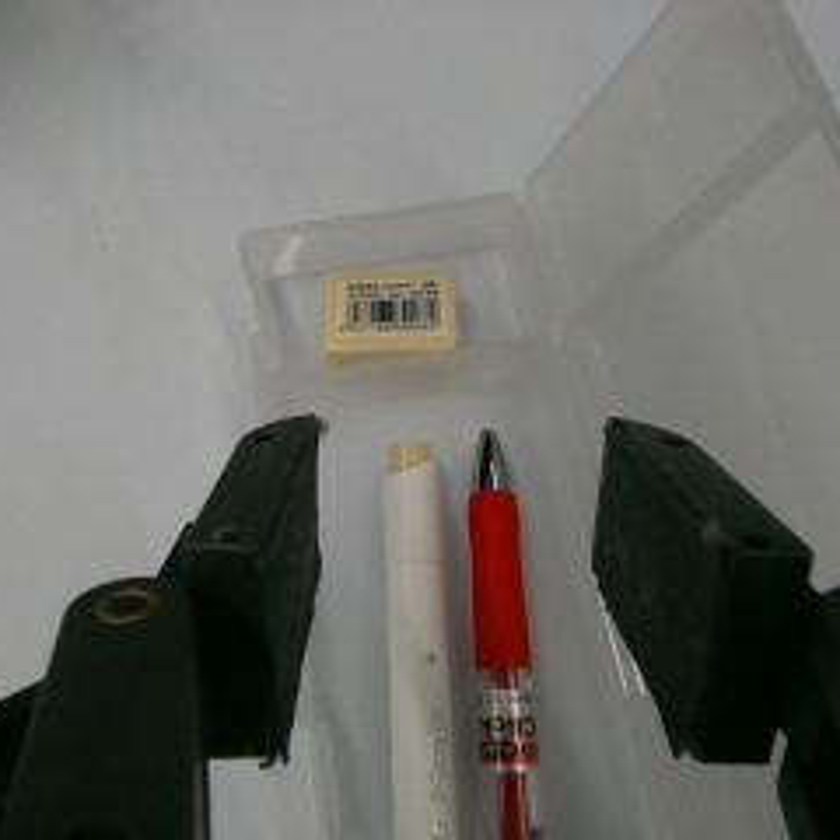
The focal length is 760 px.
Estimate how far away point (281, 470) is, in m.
0.088
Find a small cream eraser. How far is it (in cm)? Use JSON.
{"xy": [393, 306], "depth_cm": 18.7}
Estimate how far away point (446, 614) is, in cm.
16.6
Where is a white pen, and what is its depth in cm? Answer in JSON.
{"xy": [425, 736], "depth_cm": 15.4}
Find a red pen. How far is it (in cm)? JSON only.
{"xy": [502, 617], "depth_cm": 16.1}
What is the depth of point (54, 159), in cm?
22.7
